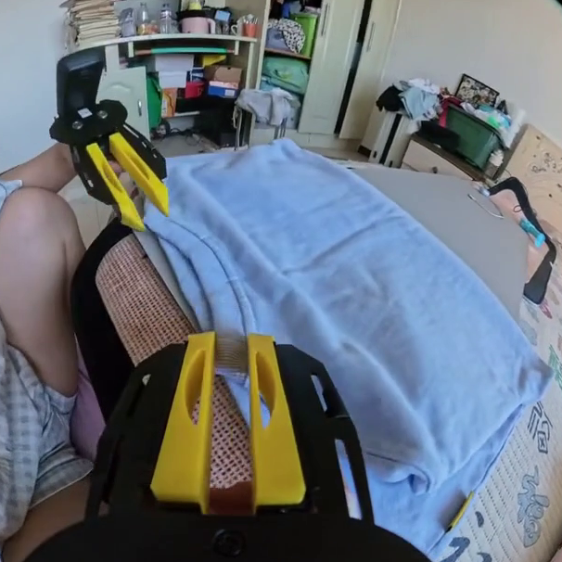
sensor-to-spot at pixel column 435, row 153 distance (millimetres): 1498
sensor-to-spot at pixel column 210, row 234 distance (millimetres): 258
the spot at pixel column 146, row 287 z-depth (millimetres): 230
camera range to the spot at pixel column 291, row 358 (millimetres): 100
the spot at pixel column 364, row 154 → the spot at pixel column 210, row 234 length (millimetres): 2754
